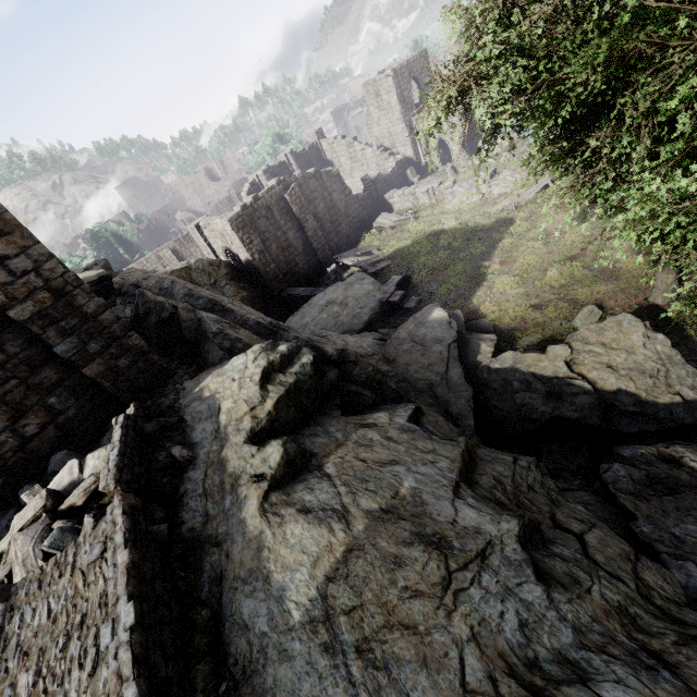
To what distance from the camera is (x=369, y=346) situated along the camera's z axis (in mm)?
13016

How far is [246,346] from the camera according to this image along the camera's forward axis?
944 centimetres

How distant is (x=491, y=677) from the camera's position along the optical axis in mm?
2832

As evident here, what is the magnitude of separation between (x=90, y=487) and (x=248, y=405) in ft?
9.04

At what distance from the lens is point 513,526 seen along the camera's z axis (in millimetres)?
3807

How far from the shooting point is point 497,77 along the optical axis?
6598mm

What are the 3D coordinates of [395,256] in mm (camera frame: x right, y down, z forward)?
(3299, -6408, 24266)

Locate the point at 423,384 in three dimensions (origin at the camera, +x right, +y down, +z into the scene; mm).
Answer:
(2311, 1130, 10797)

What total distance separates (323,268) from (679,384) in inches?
925

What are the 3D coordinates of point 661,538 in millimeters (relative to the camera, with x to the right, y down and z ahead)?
(3773, 2290, 4199)

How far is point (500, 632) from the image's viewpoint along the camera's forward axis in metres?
3.11

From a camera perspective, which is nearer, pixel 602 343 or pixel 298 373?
pixel 298 373

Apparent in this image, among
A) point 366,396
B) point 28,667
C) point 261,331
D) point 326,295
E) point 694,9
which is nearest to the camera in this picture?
point 28,667

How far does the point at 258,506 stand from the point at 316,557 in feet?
4.11

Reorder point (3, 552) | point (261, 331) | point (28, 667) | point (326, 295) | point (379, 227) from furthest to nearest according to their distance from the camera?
point (379, 227), point (326, 295), point (261, 331), point (3, 552), point (28, 667)

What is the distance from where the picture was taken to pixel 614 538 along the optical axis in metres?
4.09

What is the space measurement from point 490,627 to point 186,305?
36.6ft

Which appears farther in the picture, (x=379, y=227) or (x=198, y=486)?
(x=379, y=227)

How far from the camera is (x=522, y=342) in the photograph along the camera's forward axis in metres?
12.9

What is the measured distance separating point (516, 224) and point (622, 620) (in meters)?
19.4

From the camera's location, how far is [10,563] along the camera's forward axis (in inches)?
198

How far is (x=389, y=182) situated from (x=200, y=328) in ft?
93.4

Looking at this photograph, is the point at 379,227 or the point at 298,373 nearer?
the point at 298,373
